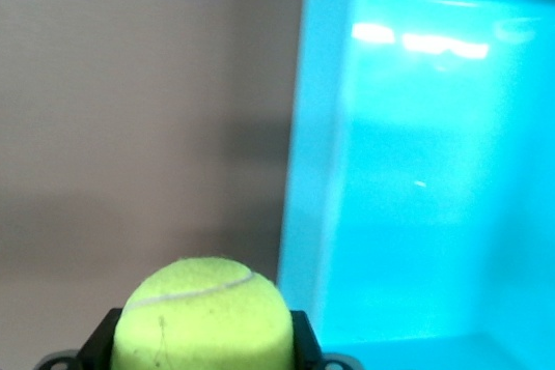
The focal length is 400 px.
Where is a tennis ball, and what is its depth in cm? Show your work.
Pixel: (203, 354)
Opposite edges: (114, 344), (292, 344)
Apparent size = 292 - 114 = 178 px
Actual size ≈ 5.8 cm
Distance from the camera = focal length × actual size / apparent size = 400 × 5.8 / 178 = 13.0 cm
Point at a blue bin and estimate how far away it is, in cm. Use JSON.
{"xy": [424, 249], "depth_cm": 33.2}
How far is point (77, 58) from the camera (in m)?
0.24
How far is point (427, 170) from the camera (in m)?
0.31
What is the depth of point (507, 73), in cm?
29.9
